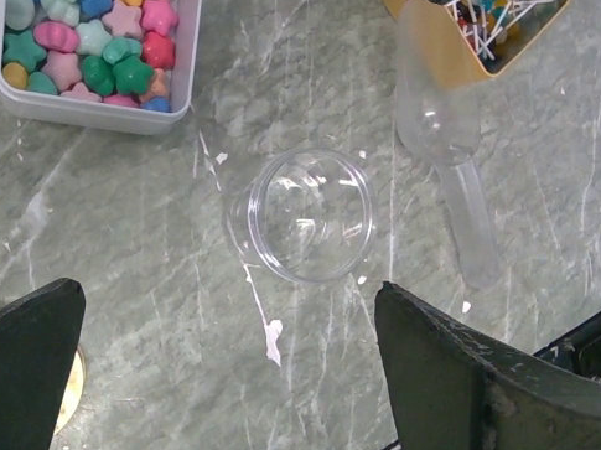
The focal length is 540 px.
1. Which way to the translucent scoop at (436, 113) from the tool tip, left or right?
right
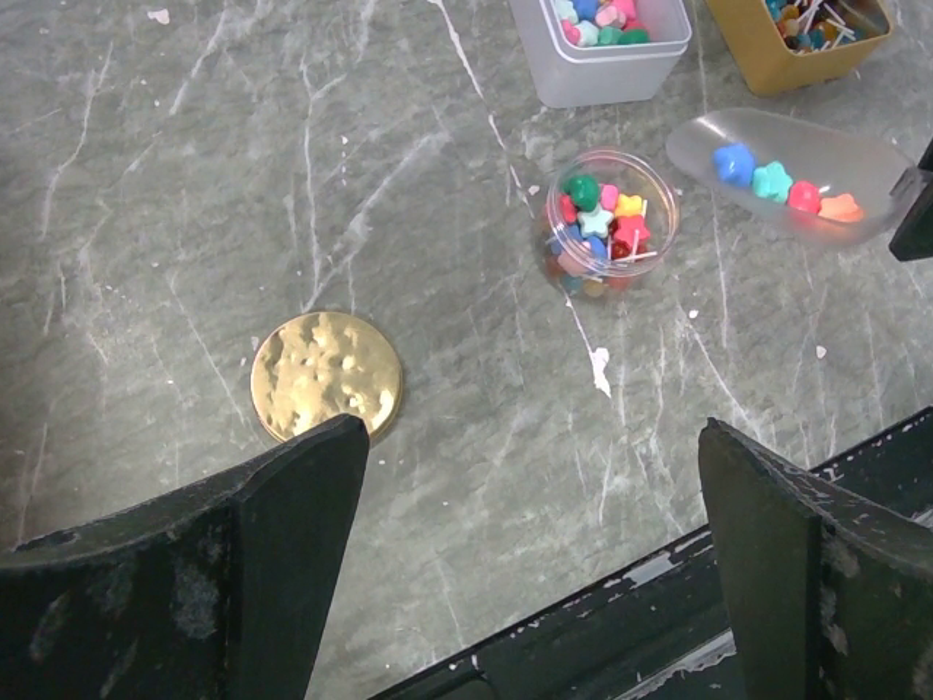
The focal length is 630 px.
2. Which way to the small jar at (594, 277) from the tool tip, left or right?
right
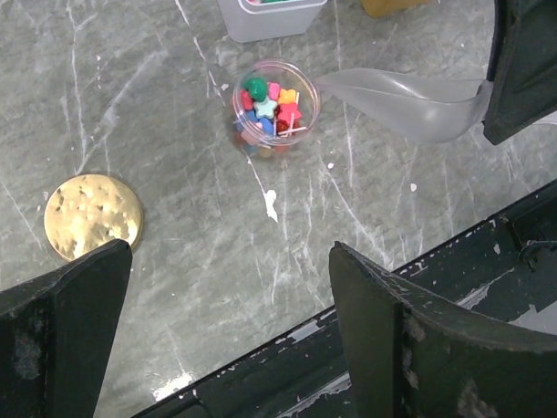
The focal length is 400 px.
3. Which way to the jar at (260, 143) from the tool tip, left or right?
right
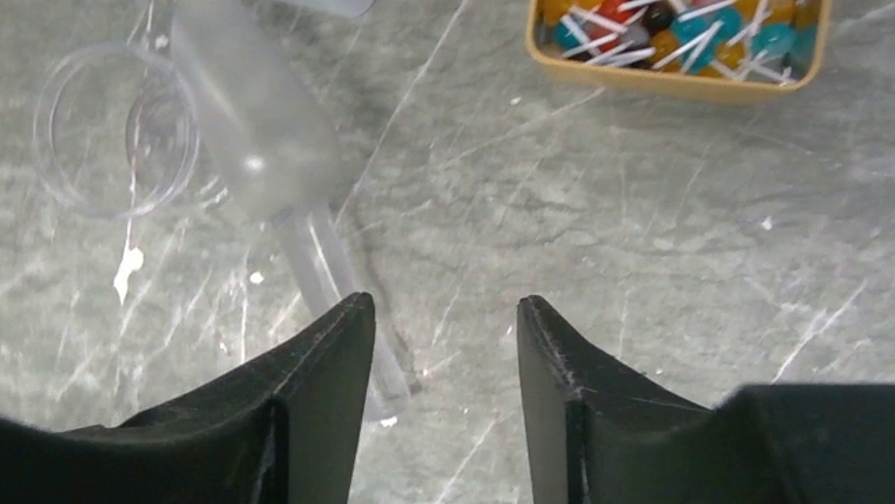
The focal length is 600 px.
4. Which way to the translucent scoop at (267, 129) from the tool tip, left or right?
left
